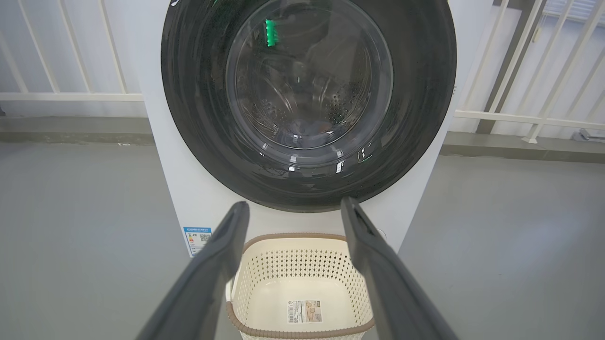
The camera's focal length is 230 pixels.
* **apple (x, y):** Apple not found.
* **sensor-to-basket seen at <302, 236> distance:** 21.5 in.
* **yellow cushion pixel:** Not in the image.
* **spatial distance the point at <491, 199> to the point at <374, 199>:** 28.5 in.
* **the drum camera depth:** 18.4 in.
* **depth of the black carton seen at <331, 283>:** Not in the image.
